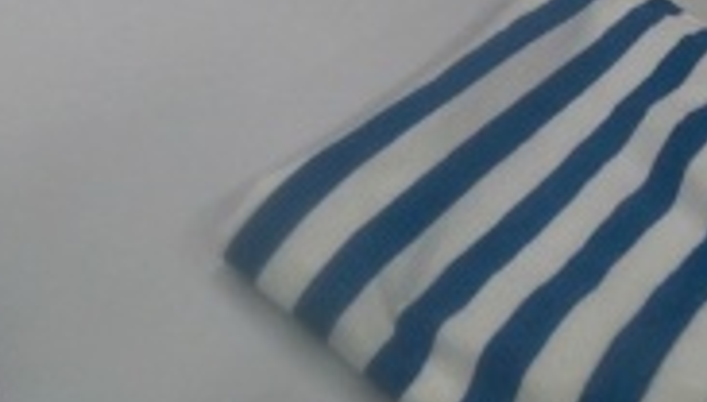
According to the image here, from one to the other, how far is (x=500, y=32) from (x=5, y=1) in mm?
136

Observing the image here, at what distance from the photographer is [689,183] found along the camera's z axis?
0.687ft

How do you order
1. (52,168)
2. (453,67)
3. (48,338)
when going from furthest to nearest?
(453,67) → (52,168) → (48,338)

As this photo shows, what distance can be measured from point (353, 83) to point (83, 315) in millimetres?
96

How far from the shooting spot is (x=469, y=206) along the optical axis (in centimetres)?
19.4

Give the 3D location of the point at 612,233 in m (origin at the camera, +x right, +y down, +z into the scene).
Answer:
(0.059, 0.008, 0.198)

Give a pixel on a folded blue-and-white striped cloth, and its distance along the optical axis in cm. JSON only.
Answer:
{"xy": [600, 214], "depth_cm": 20.3}

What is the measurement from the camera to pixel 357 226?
17.9 cm

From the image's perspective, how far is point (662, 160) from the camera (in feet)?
0.71

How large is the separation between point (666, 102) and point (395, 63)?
72mm

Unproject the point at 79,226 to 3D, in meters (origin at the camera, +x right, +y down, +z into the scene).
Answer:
(-0.060, 0.005, 0.179)

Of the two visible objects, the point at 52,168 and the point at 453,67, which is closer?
the point at 52,168

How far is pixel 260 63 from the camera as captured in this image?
0.728 ft

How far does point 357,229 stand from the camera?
17.8 centimetres

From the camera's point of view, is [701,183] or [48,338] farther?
[701,183]

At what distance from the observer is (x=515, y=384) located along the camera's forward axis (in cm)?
16.2

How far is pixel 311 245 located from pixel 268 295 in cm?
1.4

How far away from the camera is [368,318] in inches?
6.71
